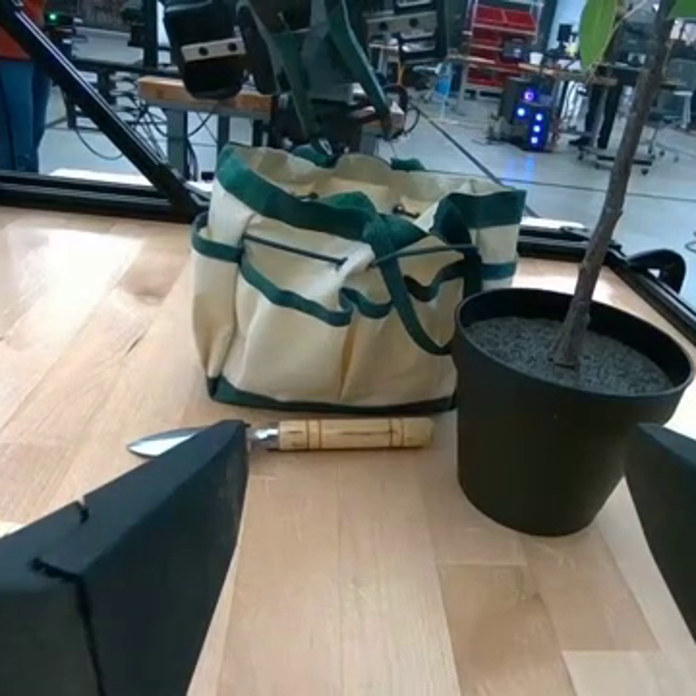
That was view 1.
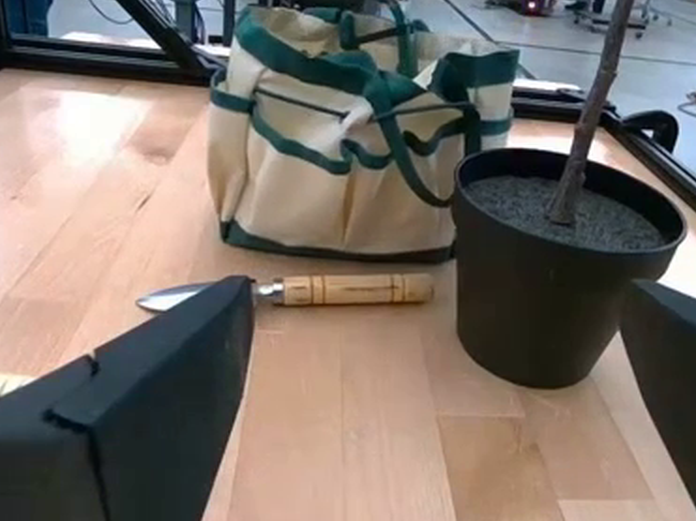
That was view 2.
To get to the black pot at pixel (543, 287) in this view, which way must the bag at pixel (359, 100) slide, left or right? right
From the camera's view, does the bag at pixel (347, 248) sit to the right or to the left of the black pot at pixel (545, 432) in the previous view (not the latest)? left
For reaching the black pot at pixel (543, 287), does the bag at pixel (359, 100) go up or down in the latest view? down
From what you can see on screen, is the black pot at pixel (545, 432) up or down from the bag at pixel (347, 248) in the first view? down
